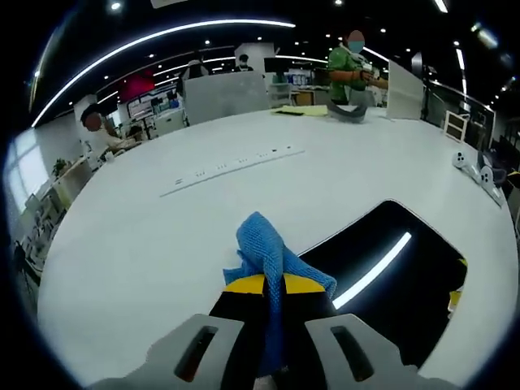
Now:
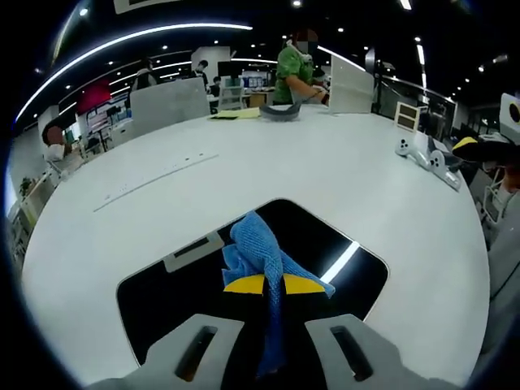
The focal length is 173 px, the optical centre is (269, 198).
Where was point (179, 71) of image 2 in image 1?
[222, 66]
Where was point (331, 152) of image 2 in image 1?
[405, 159]
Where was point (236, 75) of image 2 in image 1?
[282, 72]
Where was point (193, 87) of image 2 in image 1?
[250, 80]
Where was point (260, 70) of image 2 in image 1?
[303, 68]
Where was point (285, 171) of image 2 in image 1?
[377, 174]
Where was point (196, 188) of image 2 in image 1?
[298, 182]
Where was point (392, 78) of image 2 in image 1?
[434, 82]
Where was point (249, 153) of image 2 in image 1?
[336, 152]
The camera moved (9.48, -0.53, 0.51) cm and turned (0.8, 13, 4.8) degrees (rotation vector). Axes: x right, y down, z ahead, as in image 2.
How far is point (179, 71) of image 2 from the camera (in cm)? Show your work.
In image 1: (222, 66)
Lens distortion: too large to triangulate
Depth by eye ~ 391.9 cm
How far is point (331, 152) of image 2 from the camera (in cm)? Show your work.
In image 1: (405, 159)
Lens distortion: too large to triangulate
Depth by eye ~ 36.1 cm
